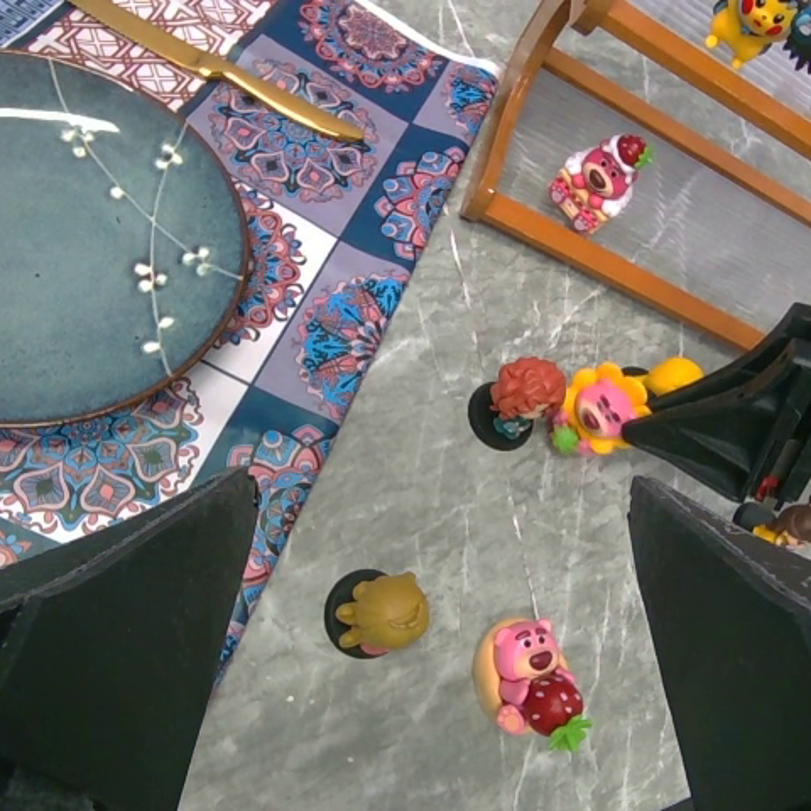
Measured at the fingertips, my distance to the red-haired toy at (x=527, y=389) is 242 mm.
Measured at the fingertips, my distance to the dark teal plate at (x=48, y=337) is 280 mm.
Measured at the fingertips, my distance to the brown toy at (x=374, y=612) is 189 mm.
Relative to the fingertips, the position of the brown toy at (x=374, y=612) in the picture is lower.
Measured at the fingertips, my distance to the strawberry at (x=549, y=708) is 233 mm.
